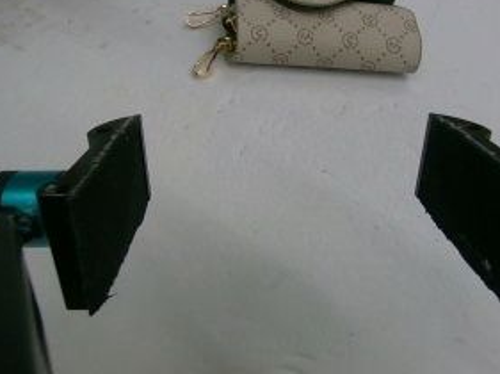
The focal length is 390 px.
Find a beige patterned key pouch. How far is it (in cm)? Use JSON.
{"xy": [298, 22], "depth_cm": 20.1}
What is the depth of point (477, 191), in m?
0.085
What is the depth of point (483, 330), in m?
0.134
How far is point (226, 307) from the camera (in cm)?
13.2
